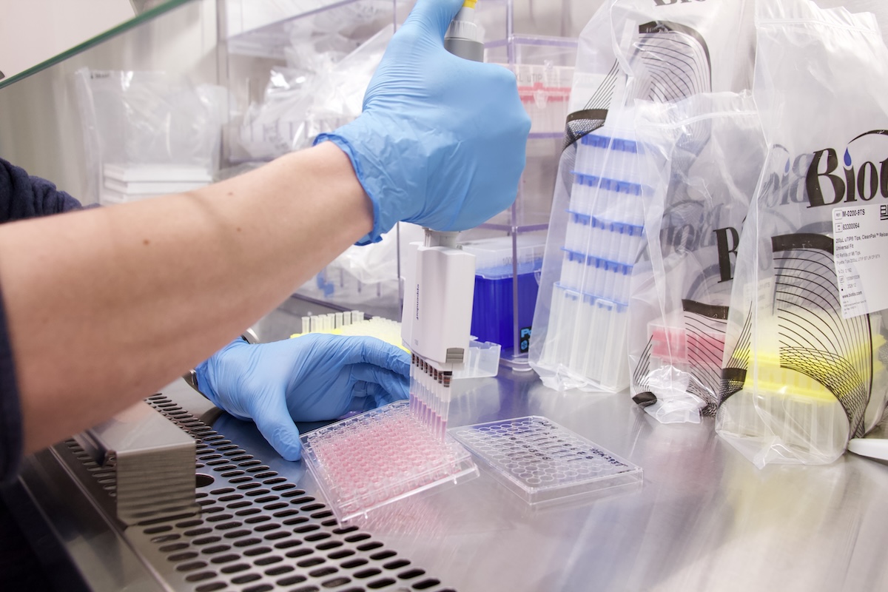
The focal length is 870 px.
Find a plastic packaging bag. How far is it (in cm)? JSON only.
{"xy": [690, 247], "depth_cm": 67.3}
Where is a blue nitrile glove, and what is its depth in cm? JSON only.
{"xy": [303, 382], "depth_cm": 63.4}
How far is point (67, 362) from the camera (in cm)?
38.2
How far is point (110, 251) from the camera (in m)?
0.393
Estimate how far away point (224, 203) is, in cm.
43.1
